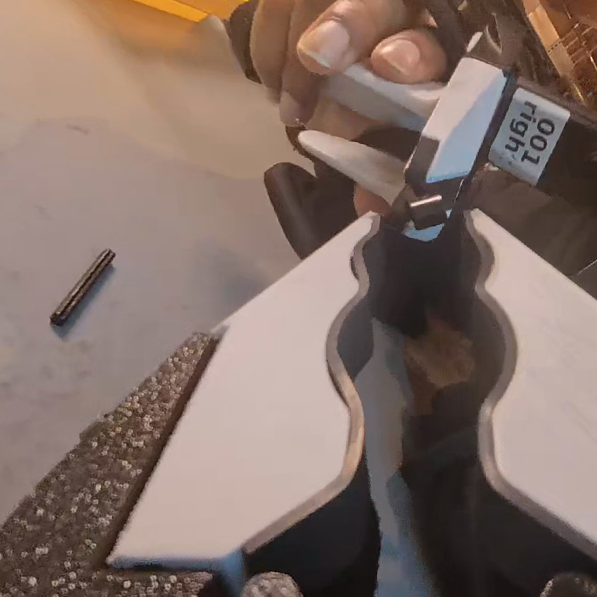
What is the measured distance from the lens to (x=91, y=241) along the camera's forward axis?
24.0cm

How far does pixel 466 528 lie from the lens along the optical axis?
10.58 inches

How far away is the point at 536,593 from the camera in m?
0.072

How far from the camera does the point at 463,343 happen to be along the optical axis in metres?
0.448

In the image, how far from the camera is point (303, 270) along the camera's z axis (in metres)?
0.115

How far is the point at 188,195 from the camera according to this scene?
32.7cm

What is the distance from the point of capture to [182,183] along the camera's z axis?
0.329 meters

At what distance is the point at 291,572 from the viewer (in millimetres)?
70

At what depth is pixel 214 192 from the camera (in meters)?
0.354
